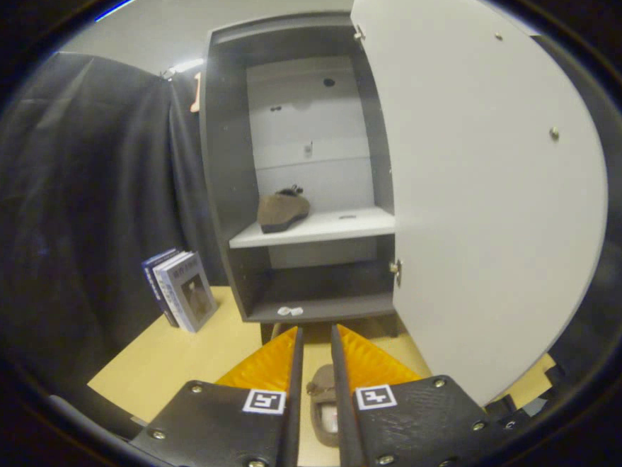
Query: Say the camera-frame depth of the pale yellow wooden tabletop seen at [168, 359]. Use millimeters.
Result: Depth: 462 millimeters.
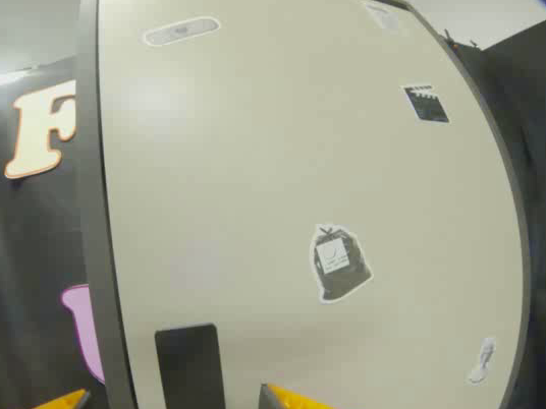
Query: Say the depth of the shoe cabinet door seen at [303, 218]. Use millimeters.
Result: Depth: 164 millimeters.
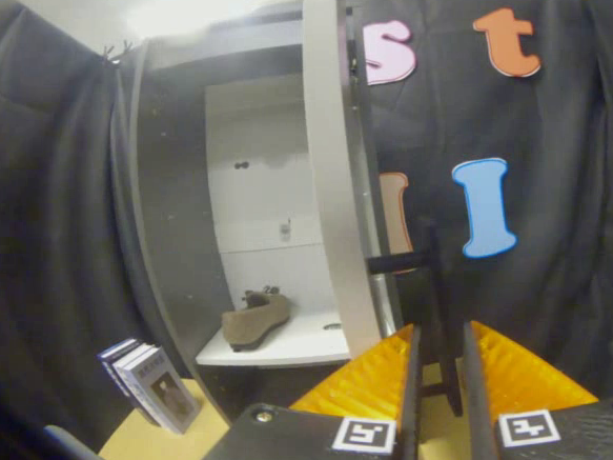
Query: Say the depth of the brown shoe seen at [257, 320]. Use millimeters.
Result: Depth: 572 millimeters.
